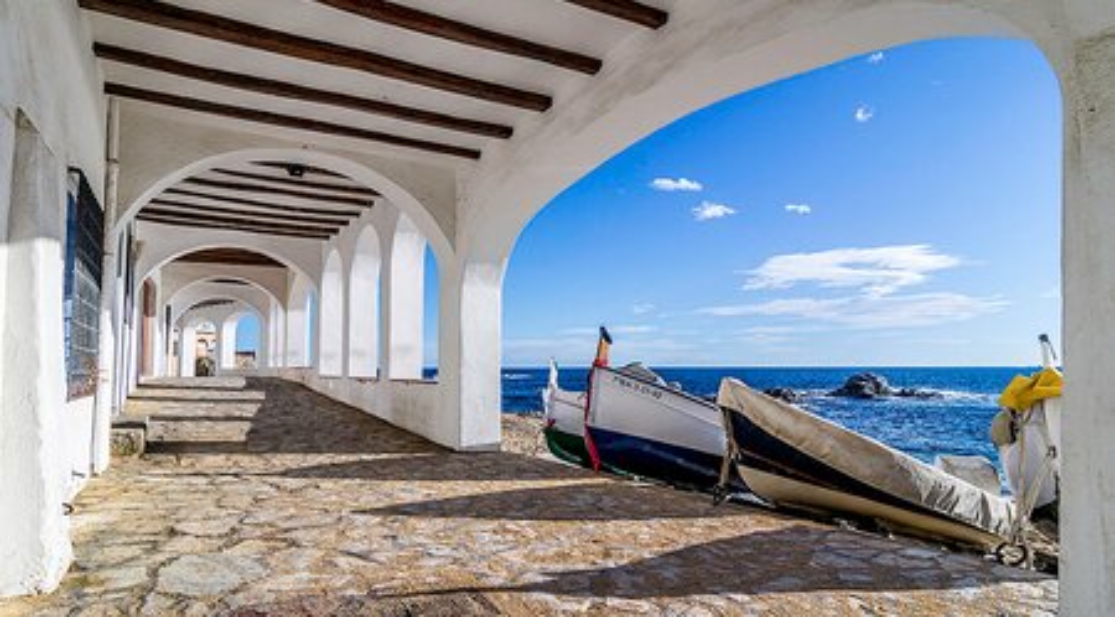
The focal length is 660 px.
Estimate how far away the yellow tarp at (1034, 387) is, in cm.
407.8
